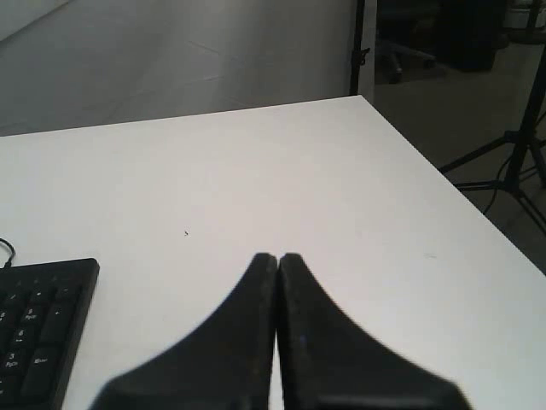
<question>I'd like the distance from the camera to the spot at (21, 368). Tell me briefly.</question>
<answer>Around 27.1 centimetres.</answer>
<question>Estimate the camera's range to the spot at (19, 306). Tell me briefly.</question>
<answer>About 31.3 centimetres from the camera.</answer>
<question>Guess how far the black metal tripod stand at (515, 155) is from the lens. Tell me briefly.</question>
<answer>About 123.4 centimetres from the camera.</answer>
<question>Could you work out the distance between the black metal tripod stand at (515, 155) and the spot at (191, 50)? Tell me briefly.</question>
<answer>Estimated: 95.8 centimetres.</answer>
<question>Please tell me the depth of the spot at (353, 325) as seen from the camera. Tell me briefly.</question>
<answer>About 7.9 centimetres from the camera.</answer>
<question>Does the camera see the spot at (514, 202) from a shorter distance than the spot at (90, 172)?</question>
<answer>No</answer>
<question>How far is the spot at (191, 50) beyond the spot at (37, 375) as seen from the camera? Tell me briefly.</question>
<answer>Roughly 67.5 centimetres.</answer>
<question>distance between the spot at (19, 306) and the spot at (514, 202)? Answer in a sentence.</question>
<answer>It's about 165.2 centimetres.</answer>
